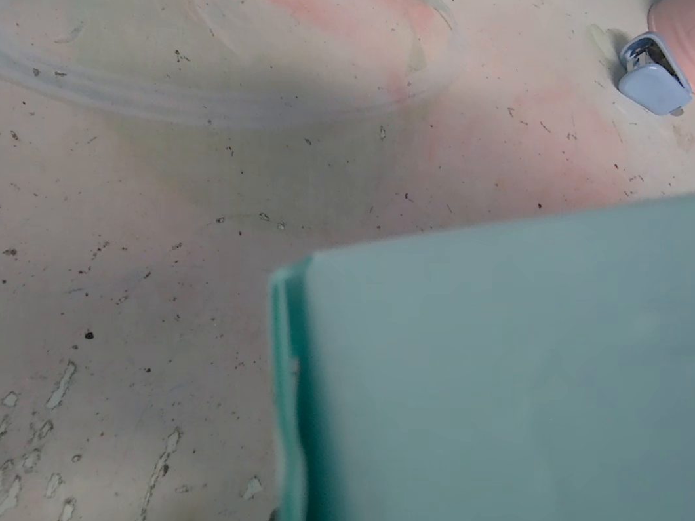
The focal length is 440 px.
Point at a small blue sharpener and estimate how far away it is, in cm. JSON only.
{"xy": [654, 85], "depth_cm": 34.2}
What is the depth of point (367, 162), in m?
0.243
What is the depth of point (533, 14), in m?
0.336
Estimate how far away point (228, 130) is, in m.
0.216
